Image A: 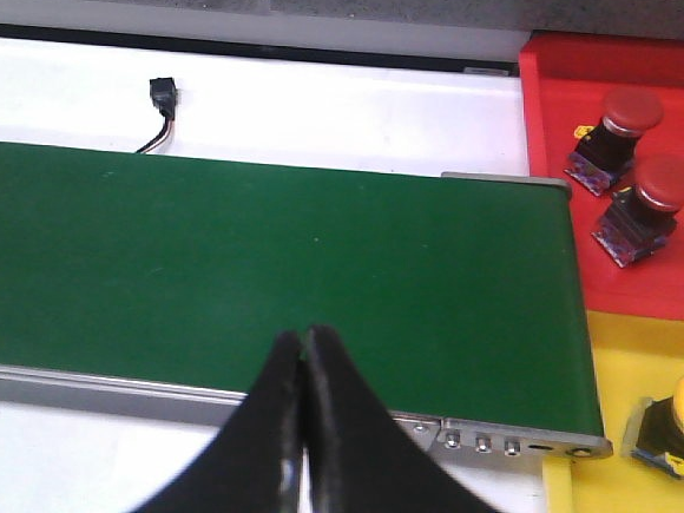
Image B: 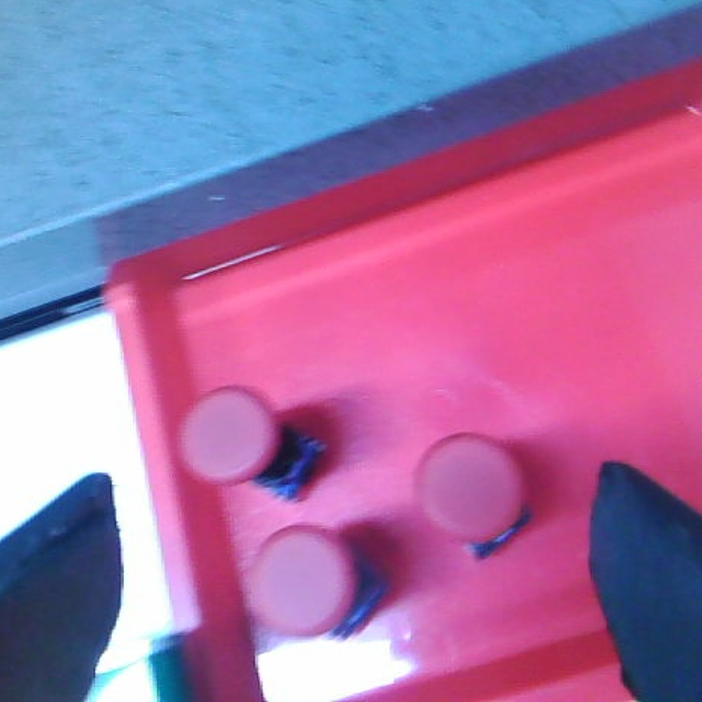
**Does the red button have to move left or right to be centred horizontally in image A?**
left

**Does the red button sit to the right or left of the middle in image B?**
left

